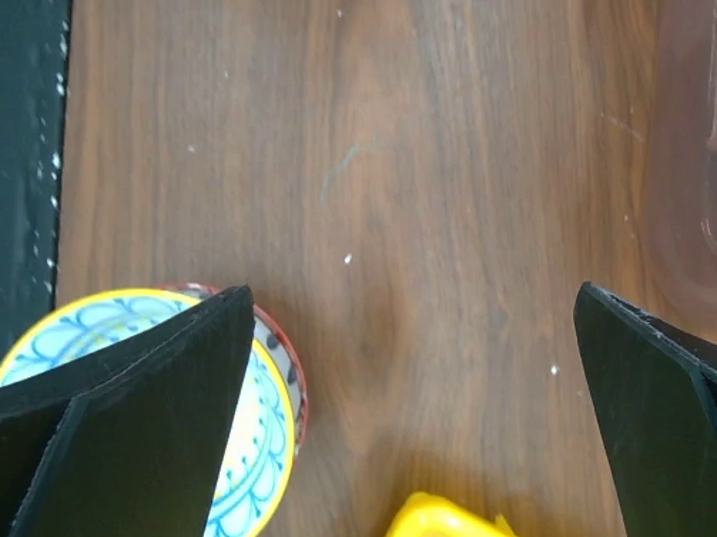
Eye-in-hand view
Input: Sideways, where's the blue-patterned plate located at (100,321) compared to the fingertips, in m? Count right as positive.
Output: -0.126
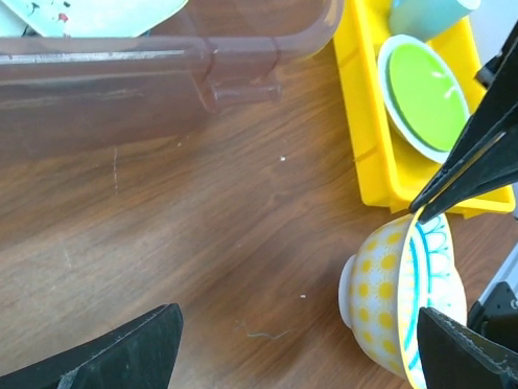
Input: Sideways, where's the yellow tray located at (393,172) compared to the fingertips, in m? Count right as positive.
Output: 0.084
